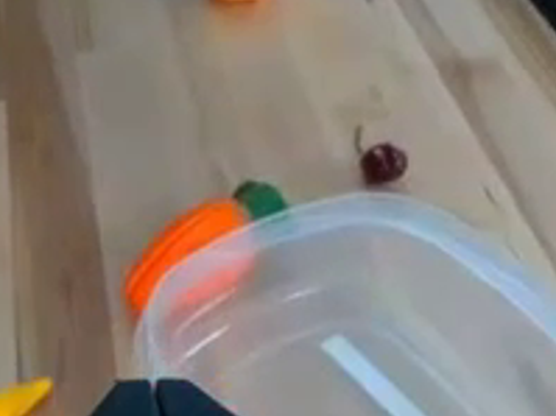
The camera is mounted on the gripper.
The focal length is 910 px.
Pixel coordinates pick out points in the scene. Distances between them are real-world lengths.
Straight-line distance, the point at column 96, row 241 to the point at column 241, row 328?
84 mm
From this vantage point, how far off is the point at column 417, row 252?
473 mm
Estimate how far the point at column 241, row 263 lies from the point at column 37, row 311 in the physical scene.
96 mm
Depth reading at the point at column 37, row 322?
392 mm
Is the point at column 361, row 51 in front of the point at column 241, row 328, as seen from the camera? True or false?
false
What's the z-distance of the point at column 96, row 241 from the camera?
437 mm
